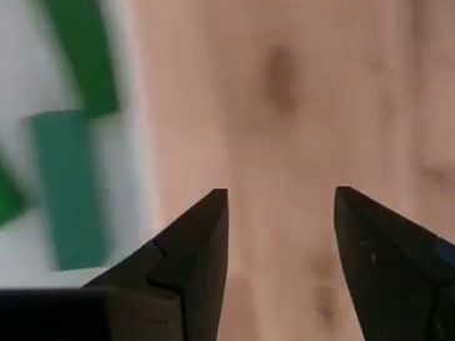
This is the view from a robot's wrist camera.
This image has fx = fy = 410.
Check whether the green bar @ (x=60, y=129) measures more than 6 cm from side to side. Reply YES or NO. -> NO
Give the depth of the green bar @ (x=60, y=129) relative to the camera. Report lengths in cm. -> around 18.6 cm
